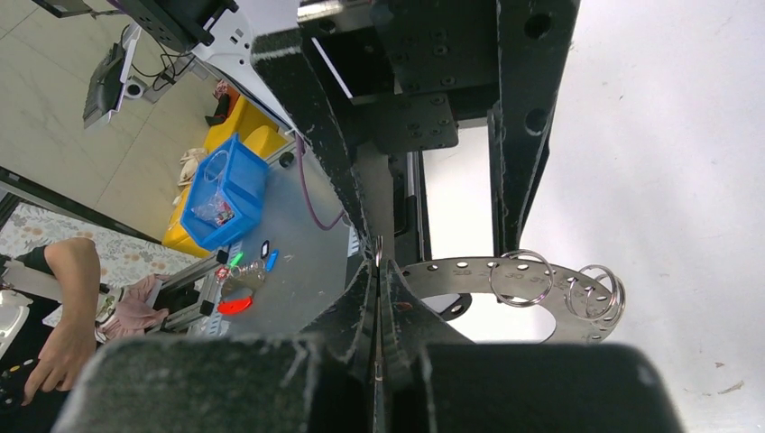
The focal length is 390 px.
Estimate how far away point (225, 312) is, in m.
0.76
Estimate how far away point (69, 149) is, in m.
2.30
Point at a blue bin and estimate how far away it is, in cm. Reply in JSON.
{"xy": [232, 169], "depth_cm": 87.1}
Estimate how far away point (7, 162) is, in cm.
204.3
